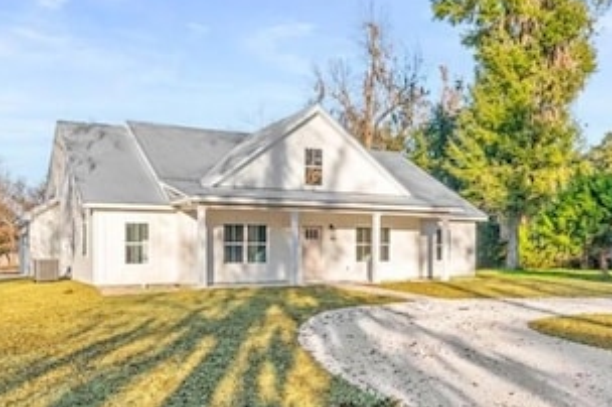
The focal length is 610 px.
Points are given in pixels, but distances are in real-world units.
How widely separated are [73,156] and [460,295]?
469 inches

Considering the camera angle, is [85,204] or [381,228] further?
[381,228]

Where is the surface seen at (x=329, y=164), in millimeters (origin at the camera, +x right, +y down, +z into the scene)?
(679, -1129, 18357)

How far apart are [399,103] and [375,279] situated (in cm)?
1820

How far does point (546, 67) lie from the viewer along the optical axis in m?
24.7

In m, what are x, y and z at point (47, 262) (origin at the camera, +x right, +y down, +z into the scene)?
(-8.33, 1.94, 19.37)

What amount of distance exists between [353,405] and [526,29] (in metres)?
22.9

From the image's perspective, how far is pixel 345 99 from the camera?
34075 mm

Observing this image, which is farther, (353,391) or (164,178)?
(164,178)

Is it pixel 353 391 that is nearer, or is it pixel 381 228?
pixel 353 391

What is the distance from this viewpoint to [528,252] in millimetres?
28439

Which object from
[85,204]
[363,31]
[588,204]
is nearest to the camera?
[85,204]

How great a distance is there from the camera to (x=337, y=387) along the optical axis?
593cm

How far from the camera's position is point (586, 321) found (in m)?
10.6

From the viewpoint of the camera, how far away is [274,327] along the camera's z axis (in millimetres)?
9535

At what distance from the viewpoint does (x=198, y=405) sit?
206 inches

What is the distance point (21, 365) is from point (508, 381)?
5437 millimetres

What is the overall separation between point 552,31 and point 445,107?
433 inches

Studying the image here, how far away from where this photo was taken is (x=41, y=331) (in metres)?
9.19

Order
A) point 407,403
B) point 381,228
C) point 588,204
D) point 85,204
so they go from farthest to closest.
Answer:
point 588,204
point 381,228
point 85,204
point 407,403

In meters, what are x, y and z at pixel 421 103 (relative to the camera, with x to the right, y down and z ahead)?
(6.53, -5.54, 35.20)

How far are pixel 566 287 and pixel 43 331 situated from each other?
1419 cm

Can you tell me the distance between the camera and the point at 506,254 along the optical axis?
28120 mm
